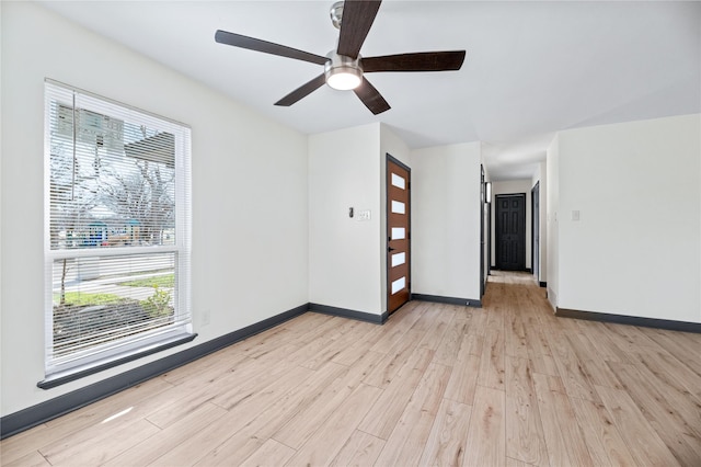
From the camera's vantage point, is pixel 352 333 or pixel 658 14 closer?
pixel 658 14

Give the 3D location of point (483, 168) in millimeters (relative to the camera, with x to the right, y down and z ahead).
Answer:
(2395, -1173, 5066)

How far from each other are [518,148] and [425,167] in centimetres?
153

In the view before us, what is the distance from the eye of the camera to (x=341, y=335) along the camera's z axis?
3105 millimetres

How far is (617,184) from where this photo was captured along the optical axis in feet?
11.4

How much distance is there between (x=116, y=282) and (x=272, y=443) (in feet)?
5.17

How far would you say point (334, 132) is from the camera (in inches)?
149

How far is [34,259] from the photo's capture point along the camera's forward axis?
167cm

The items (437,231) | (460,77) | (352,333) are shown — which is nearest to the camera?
(460,77)

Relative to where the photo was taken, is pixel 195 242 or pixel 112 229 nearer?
pixel 112 229

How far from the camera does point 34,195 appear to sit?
66.0 inches

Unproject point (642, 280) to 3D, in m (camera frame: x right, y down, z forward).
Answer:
(3.51, 0.56, 3.39)

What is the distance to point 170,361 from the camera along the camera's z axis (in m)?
2.34

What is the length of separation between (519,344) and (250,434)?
2.61 m

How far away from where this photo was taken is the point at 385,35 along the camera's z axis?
1.90 m

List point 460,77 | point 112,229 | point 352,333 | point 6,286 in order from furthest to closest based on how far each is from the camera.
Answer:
point 352,333
point 460,77
point 112,229
point 6,286

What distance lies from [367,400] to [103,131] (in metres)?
2.64

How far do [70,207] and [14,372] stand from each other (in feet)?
3.23

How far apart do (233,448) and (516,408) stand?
1.76 meters

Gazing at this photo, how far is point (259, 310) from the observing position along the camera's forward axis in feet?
10.5

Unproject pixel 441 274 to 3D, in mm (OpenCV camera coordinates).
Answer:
(1462, 657, 4500)

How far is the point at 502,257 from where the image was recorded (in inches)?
307

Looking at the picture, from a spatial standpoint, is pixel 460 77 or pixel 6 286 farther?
pixel 460 77
